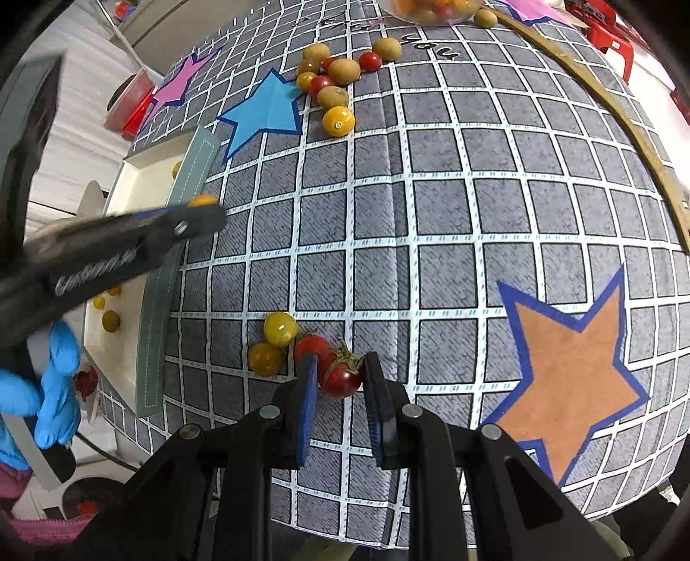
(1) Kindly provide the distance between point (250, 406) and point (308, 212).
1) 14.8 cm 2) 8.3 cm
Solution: 1
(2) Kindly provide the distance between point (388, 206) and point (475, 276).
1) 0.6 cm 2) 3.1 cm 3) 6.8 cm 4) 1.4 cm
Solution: 3
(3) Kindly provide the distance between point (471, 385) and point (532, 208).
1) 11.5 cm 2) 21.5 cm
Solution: 1
